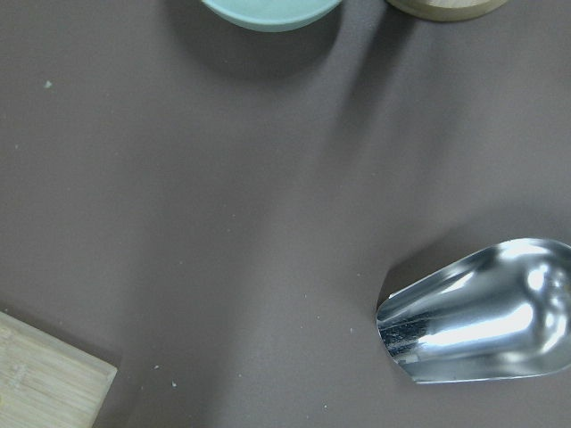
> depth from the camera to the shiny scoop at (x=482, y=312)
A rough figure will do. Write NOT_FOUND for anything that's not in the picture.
30 cm
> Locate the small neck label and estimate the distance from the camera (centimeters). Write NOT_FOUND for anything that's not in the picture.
NOT_FOUND
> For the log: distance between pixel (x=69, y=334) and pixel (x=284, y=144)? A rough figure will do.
22 cm
